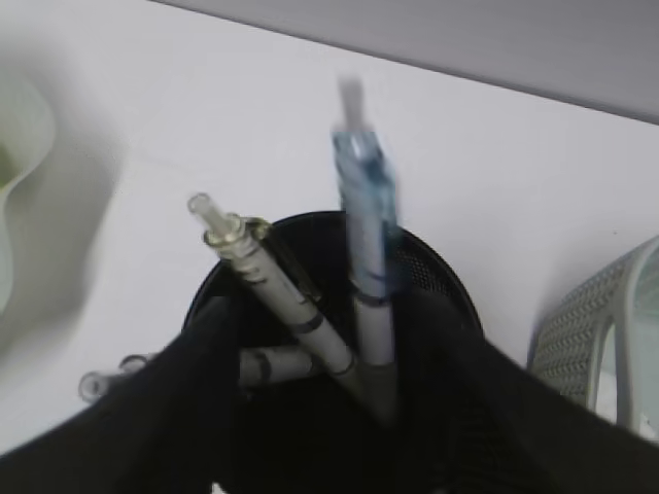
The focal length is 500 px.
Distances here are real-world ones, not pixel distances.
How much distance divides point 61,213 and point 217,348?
0.552 ft

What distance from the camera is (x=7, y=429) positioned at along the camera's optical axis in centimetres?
20.4

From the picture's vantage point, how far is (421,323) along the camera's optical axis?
0.111 m

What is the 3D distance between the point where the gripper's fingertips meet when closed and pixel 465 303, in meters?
0.042

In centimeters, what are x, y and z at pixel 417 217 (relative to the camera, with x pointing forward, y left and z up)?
(24.8, -4.2, 0.5)

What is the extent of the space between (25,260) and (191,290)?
73mm

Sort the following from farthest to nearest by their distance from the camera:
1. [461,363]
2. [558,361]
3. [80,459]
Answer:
1. [558,361]
2. [461,363]
3. [80,459]

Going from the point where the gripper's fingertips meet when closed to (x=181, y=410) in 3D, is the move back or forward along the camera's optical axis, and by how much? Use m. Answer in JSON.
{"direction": "back", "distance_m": 0.042}

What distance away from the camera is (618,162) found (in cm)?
26.7

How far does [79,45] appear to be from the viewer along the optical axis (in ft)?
0.861

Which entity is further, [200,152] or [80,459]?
[200,152]

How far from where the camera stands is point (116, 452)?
0.063m

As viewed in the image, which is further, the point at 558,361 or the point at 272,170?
the point at 272,170

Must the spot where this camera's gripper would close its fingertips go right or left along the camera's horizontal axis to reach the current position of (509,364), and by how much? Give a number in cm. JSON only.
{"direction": "right", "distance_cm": 3.2}

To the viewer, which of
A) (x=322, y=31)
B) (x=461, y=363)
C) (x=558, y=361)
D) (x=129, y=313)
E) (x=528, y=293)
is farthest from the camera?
(x=322, y=31)

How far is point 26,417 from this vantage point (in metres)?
0.206

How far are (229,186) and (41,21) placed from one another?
0.137 metres

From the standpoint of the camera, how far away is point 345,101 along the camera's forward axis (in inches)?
10.40

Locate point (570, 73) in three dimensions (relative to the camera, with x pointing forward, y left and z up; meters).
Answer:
(0.260, -0.122, 0.079)

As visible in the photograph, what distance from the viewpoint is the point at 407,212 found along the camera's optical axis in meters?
0.249

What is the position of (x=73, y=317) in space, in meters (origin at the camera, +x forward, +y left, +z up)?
(0.218, 0.110, -0.038)

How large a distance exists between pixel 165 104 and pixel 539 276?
7.98 inches

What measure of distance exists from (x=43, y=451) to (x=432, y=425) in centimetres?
7.3

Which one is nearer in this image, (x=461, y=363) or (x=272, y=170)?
(x=461, y=363)

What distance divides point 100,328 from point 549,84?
0.251m

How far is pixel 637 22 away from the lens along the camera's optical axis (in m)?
0.222

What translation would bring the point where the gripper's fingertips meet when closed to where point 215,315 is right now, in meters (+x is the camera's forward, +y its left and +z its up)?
(-0.016, 0.023, 0.007)
